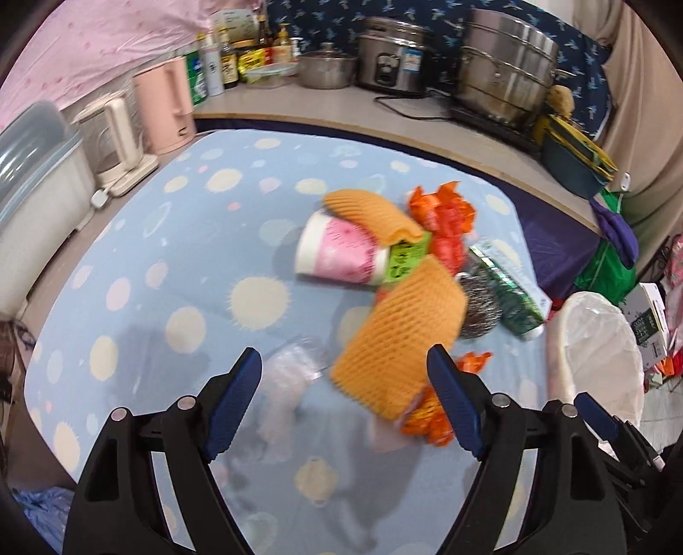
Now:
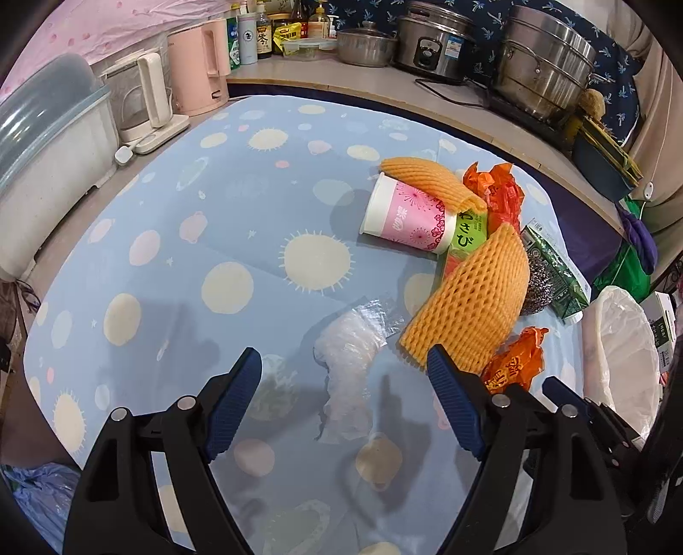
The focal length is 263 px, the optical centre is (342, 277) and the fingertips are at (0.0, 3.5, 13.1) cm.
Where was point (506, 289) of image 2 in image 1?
[431, 322]
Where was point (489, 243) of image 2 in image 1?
[411, 277]
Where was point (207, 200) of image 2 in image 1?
[169, 247]
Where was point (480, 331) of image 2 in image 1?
[405, 364]
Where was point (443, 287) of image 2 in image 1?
[368, 323]
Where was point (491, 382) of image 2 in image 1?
[421, 411]
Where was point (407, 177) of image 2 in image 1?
[342, 212]
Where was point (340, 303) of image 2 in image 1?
[279, 340]
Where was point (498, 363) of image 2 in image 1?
[430, 392]
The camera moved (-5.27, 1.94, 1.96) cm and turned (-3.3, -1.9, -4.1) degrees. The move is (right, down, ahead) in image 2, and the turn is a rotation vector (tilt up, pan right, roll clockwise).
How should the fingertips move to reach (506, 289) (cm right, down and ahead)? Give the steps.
In image 1: (431, 322)
Lens distortion: too large to triangulate
Depth by eye: about 17.1 cm
Right of the camera: about 12.5 cm
Down from the camera: about 0.9 cm
From the fingertips = (right, down, depth) - fingertips = (12.5, 0.9, 17.1) - (0.0, 3.5, 13.1) = (12.5, -2.6, 4.0) cm
Would closing now pinch that exact spot? no
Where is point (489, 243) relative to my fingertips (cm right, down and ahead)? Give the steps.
In image 1: (411, 277)
Lens distortion: too large to triangulate
Depth by eye: about 17.9 cm
Right of the camera: about 11.4 cm
Down from the camera: about -2.6 cm
From the fingertips = (right, down, depth) - fingertips = (11.4, -2.6, 17.9) - (0.0, 3.5, 13.1) = (11.4, -6.1, 4.8) cm
Would closing now pinch that exact spot? no
